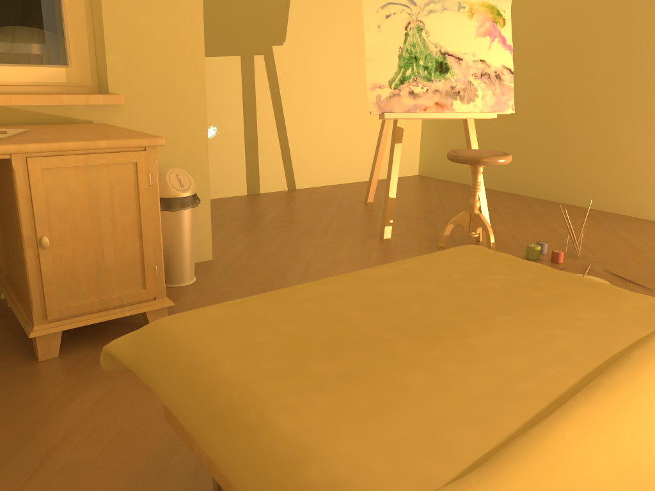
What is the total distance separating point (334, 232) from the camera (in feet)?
11.7

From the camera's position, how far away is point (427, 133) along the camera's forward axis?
18.4 ft

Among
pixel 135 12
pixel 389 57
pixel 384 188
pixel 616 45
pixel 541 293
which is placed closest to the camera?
pixel 541 293

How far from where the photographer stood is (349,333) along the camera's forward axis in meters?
1.16

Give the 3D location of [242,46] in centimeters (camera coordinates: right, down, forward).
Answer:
(-65, -151, 430)

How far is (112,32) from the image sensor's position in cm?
242

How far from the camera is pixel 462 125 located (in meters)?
5.26

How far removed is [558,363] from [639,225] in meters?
3.35

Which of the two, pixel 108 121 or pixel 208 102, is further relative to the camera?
pixel 208 102

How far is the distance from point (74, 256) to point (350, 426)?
137 centimetres

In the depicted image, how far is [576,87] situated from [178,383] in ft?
13.9

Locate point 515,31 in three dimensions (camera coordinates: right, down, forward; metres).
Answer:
(1.55, -1.77, 4.68)

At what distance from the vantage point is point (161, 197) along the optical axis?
2448 mm

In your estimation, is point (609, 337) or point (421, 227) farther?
point (421, 227)

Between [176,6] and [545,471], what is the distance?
2.49m

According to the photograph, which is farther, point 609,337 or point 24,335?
point 24,335

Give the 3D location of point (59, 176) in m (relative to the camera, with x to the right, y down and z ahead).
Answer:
(-0.85, -0.22, 1.79)

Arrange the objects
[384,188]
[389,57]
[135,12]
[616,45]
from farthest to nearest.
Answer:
[384,188] → [616,45] → [389,57] → [135,12]

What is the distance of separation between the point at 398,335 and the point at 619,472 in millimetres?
493

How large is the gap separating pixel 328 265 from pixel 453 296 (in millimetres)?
1581

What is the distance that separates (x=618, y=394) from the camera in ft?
2.73

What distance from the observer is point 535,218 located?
13.2 feet

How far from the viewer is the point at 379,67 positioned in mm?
3272
